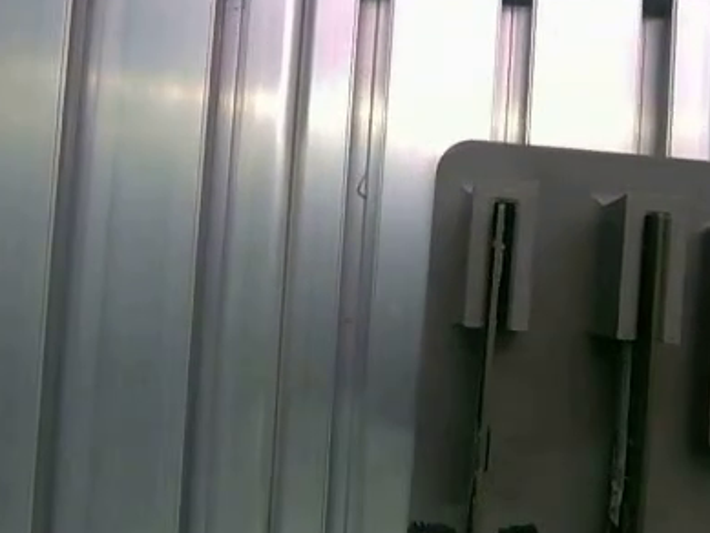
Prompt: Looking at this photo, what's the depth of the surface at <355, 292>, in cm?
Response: Close to 19.8 cm.

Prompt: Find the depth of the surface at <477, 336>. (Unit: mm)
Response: The camera is 188 mm from the surface at <477, 336>.

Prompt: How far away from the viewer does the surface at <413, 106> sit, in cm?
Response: The depth is 19.9 cm.

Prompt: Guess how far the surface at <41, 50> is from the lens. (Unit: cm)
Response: About 21.0 cm from the camera.

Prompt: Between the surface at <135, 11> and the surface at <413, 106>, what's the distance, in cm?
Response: They're about 8.2 cm apart.

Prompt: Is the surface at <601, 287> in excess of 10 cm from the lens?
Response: yes

